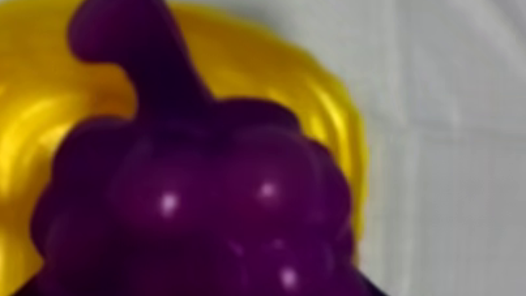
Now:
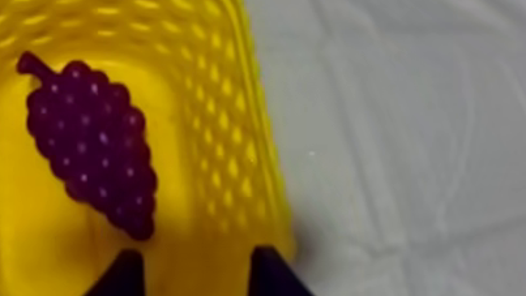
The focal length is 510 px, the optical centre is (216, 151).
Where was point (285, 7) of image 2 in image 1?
[375, 72]
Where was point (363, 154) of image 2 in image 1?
[397, 270]
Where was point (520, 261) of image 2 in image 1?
out of view
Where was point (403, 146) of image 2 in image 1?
[437, 266]
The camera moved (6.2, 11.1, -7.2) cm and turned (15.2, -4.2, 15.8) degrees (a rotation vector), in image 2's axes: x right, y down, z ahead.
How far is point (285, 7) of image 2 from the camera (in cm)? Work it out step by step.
Match in image 1: (375, 72)
Lens distortion: too large to triangulate
Depth by eye ≈ 37.0 cm
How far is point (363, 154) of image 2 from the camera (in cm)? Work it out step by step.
Match in image 1: (397, 270)
Lens distortion: too large to triangulate
Depth by eye ≈ 33.9 cm
